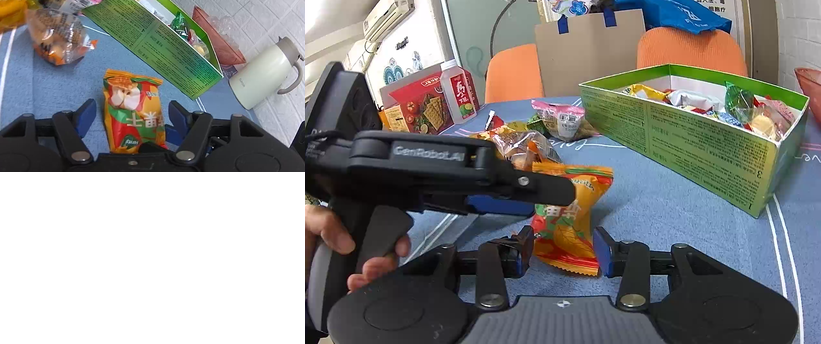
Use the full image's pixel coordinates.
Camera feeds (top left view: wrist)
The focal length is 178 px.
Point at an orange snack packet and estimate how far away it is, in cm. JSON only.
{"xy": [133, 111], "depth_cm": 14.1}
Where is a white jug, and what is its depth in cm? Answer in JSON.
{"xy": [267, 73], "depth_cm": 40.8}
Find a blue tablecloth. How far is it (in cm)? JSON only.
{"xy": [9, 85], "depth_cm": 11.9}
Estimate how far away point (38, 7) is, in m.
0.17
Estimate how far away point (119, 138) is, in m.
0.13
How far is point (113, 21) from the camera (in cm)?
25.3
